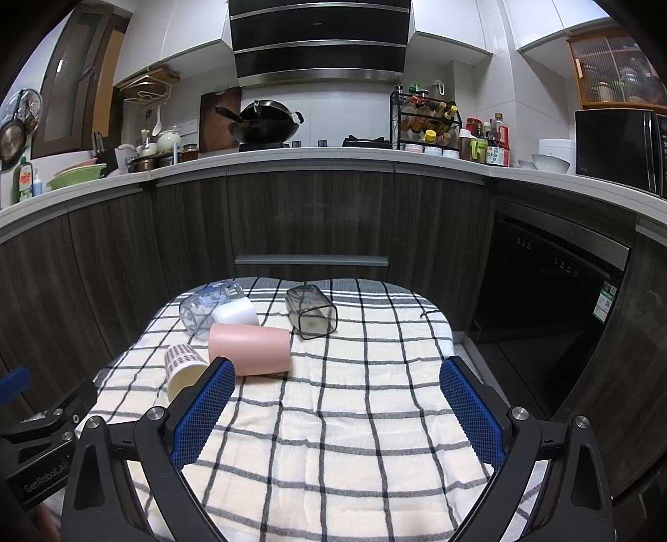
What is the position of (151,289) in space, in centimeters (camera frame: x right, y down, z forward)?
(-79.0, 1.2, 88.7)

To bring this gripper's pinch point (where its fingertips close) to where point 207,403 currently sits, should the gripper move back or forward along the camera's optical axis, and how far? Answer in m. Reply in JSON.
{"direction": "back", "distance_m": 0.049}

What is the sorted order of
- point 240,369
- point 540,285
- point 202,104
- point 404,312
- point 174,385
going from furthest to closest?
point 202,104
point 540,285
point 404,312
point 240,369
point 174,385

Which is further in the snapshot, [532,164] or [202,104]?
[202,104]

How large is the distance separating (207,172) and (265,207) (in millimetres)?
274

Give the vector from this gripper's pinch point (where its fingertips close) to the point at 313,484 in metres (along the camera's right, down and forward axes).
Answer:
(-0.023, 0.151, 0.061)

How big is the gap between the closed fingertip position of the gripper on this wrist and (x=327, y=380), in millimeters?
220

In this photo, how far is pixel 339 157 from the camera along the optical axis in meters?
0.76

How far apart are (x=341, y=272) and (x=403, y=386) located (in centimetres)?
67.3

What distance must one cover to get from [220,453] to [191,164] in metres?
0.93

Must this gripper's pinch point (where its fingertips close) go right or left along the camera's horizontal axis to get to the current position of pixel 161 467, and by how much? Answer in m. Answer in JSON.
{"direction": "left", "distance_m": 0.046}

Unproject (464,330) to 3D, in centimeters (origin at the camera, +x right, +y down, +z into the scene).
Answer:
(58.2, 20.2, 106.3)

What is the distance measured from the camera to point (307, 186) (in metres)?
0.83

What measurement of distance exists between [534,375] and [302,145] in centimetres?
147.6

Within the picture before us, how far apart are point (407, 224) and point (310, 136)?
0.81 m

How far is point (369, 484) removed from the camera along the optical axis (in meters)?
0.19

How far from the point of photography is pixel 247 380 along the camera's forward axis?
32.0 centimetres

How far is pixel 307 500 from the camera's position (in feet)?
0.57

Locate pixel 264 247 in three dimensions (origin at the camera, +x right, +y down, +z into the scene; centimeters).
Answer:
(-26.8, -14.8, 92.4)

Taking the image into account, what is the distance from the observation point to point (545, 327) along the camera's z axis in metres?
0.53

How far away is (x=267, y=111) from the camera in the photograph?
32.45 inches

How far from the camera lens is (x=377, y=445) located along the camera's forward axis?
23.5 cm

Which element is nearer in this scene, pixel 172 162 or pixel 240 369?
pixel 240 369

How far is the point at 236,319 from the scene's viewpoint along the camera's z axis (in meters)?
0.36

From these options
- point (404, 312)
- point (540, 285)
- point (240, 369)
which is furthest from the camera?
point (540, 285)

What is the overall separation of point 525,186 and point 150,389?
1018 millimetres

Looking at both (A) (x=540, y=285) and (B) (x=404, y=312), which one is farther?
(A) (x=540, y=285)
